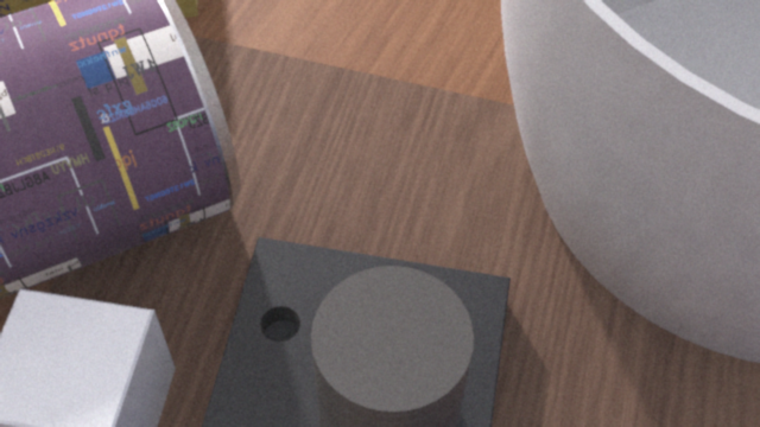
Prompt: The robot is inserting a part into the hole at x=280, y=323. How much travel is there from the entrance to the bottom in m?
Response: Roughly 0.009 meters.

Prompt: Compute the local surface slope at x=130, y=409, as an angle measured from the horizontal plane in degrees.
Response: Roughly 90 degrees.

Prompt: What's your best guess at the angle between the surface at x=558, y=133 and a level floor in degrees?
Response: Roughly 82 degrees.

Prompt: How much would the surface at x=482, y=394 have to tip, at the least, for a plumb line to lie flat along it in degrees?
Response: Roughly 90 degrees.

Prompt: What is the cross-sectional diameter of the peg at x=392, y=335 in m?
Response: Roughly 0.037 meters.

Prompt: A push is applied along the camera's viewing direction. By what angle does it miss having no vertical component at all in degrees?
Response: Roughly 56 degrees.

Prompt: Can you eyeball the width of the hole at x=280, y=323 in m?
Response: Roughly 0.011 meters.

